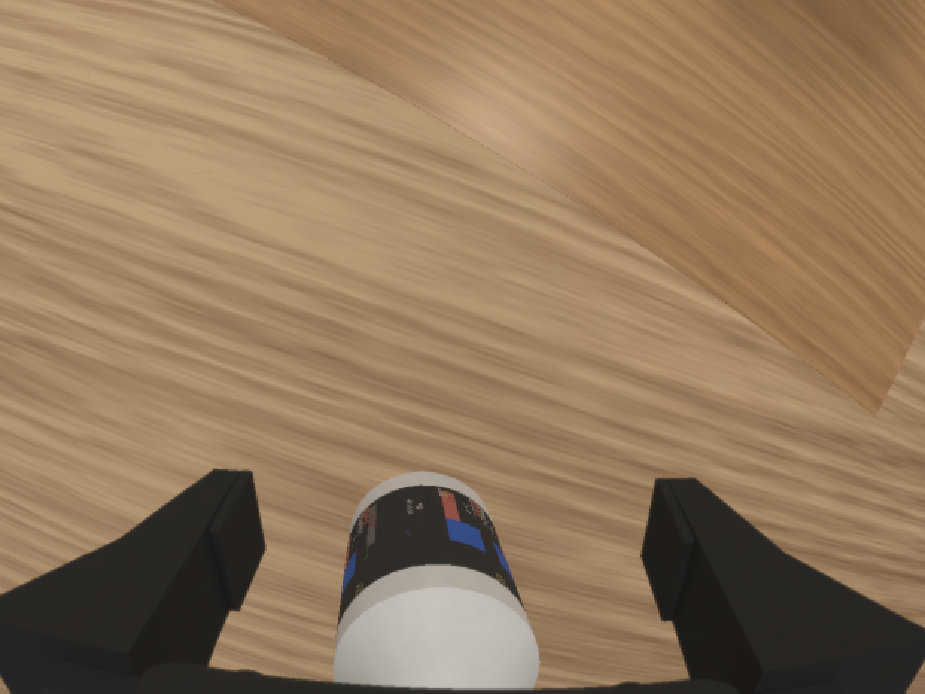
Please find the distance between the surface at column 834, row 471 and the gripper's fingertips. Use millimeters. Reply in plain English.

Something like 257 millimetres.

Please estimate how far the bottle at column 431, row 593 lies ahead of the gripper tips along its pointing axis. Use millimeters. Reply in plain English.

Approx. 43 millimetres.

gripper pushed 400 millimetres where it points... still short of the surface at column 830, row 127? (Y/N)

N

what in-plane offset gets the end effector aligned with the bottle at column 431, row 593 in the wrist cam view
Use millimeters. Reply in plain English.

About 7 millimetres left and 57 millimetres down.

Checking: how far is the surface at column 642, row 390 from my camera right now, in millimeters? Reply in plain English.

About 256 millimetres from the camera.

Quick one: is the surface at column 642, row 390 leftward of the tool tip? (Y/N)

N

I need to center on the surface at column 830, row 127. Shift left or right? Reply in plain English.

Right, judging by the image.

